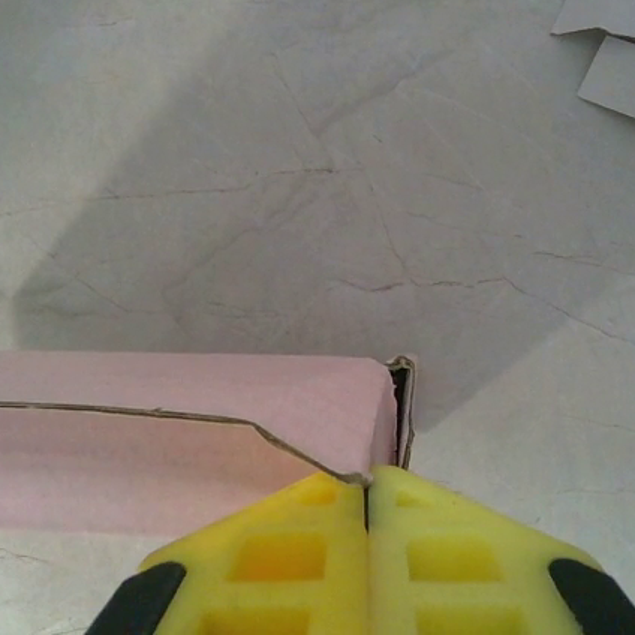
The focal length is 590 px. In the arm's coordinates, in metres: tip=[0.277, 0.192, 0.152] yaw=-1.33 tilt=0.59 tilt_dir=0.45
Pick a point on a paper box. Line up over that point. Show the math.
Paper box: pixel (147, 444)
Where the gripper would land: (412, 410)
Gap right in the image ~ -0.040 m
Gap up in the image ~ 0.007 m (measured parallel to the ground, though from here the point appears below the landing spot)
Image right, in the arm's axes = (cos(yaw), sin(yaw)) = (cos(-1.33), sin(-1.33)) = (0.238, -0.971)
Image up, in the arm's axes = (-sin(yaw), cos(yaw)) = (0.971, 0.238)
Move = gap right * image right + gap up * image up = -0.040 * (0.238, -0.971) + 0.007 * (0.971, 0.238) = (-0.003, 0.041) m
New position = tip + move = (0.277, 0.192) + (-0.003, 0.041) = (0.274, 0.233) m
Distance to move = sqrt((-0.003)**2 + 0.041**2) = 0.041 m
Lined up before moving (within 0.02 m)? 0.041 >= 0.02, so no
